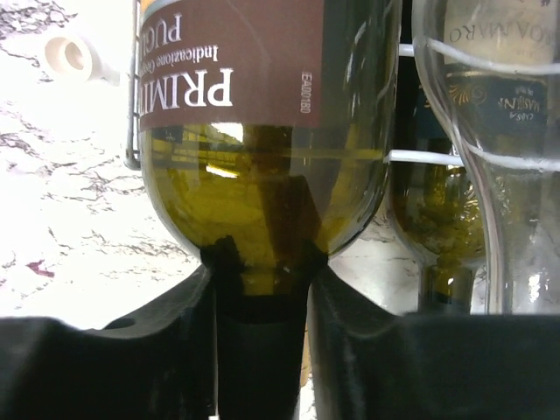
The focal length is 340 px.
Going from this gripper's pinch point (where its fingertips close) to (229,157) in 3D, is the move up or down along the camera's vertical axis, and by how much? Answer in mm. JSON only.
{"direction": "up", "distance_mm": 31}

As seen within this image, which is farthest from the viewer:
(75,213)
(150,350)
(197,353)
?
(75,213)

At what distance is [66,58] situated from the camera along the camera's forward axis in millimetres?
220

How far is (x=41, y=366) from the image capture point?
1.48 inches

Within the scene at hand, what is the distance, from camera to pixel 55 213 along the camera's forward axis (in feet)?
0.923

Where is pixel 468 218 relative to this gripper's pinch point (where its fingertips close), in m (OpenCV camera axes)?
(0.101, -0.016, 0.026)

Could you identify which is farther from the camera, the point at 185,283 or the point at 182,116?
the point at 185,283

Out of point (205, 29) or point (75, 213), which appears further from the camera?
point (75, 213)

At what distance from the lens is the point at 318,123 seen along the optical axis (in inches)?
2.92

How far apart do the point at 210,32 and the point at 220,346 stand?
0.309 ft

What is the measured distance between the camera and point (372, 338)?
0.043m

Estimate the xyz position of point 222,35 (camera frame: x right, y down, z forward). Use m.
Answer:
(-0.012, -0.036, 0.069)

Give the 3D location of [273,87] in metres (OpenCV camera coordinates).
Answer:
(-0.002, -0.026, 0.071)

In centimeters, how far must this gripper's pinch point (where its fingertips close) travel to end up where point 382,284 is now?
13.2

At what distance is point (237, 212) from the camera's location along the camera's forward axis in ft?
0.269

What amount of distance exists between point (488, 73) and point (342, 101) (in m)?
0.113

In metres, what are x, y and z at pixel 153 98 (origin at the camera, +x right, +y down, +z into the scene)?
(-0.030, -0.026, 0.079)

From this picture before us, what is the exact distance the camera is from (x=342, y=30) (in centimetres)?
7.3

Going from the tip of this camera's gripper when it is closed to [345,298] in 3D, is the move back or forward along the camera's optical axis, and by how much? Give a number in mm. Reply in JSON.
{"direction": "back", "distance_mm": 59}

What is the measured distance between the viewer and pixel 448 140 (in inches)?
6.65

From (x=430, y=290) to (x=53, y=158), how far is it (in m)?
0.298

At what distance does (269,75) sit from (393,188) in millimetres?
146

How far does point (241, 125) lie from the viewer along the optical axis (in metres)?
0.072

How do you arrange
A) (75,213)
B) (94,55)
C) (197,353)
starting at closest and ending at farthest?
1. (197,353)
2. (94,55)
3. (75,213)

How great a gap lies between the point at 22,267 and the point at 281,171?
31.3cm

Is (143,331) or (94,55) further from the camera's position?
(94,55)
